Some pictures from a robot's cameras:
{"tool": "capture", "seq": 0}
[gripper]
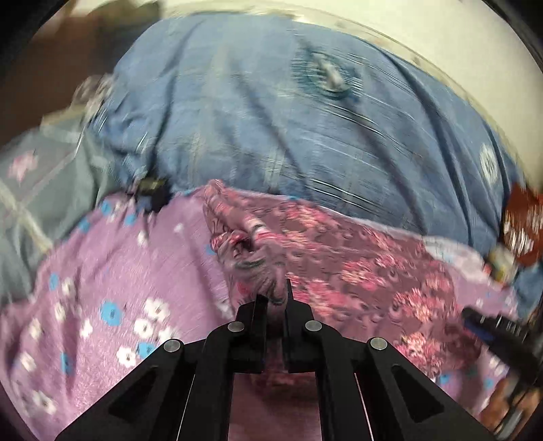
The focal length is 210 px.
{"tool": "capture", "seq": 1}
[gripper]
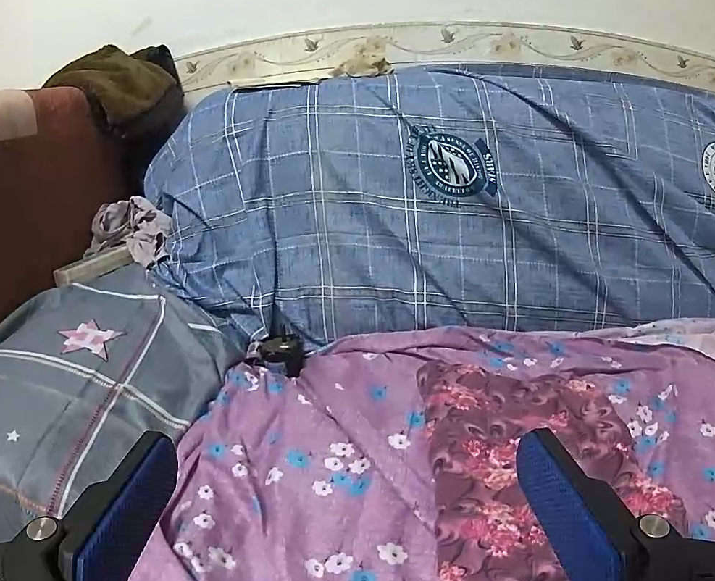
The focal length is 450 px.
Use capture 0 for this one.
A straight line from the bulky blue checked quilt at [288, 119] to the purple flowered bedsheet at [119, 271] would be 34.1 cm long.
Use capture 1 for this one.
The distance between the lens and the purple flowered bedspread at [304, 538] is 40.0 cm.
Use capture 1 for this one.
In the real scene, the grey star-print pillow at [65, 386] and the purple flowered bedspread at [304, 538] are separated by 37.3 cm, point to point.
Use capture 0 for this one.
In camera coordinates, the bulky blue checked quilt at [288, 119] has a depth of 33.1 cm.
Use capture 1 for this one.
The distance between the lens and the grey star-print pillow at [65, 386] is 50.2 cm.
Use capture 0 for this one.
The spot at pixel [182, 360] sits 6.1 cm from the camera.
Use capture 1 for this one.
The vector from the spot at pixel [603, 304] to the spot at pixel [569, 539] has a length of 81.2 cm.
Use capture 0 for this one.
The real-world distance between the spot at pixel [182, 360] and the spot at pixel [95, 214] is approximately 27.4 cm.
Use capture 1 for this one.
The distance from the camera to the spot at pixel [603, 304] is 77.1 cm.
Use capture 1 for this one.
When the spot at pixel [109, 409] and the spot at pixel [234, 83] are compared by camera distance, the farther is the spot at pixel [234, 83].
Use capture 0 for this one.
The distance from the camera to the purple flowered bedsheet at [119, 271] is 17.5 cm.
